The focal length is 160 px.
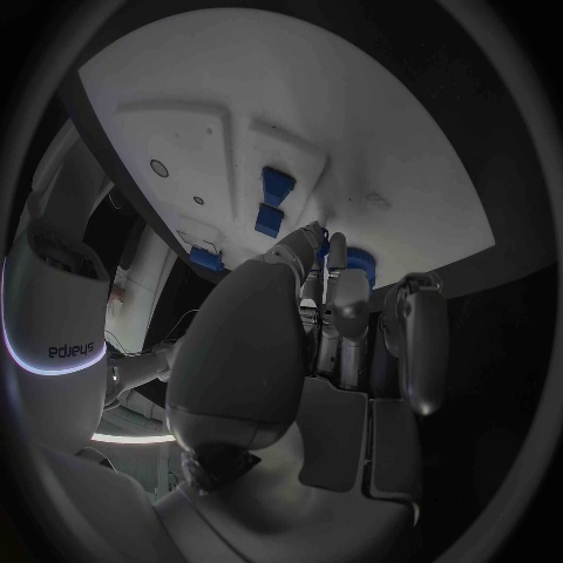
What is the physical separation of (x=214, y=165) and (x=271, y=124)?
5.6 cm

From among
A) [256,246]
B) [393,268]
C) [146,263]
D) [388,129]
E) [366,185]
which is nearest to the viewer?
[388,129]

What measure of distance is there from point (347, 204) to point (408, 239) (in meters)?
0.068

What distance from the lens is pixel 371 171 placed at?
8.7cm

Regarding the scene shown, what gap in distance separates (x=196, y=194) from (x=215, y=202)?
0.073ft

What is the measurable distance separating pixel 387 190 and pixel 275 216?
92 mm

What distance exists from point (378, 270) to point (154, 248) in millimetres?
1892

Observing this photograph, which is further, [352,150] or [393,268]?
[393,268]

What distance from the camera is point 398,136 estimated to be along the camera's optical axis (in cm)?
6.1

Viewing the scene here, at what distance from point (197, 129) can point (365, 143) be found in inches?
4.23

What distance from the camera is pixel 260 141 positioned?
8.3 centimetres

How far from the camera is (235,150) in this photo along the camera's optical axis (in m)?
0.102

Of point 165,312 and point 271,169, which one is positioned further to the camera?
point 165,312

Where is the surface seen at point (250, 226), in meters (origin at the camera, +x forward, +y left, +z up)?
(0.176, 0.038, 0.050)

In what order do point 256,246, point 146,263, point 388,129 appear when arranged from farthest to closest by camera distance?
1. point 146,263
2. point 256,246
3. point 388,129

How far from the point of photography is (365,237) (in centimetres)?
14.4

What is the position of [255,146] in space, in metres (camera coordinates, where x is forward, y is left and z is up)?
(0.087, 0.018, 0.069)

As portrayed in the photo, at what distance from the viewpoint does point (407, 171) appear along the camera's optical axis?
0.075 m

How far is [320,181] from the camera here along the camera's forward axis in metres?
0.108

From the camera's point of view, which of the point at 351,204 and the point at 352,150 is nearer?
the point at 352,150

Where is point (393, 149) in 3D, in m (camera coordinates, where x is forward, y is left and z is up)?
(0.068, -0.064, 0.062)

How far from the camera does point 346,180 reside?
3.93 inches

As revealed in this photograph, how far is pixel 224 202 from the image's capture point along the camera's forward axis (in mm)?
148
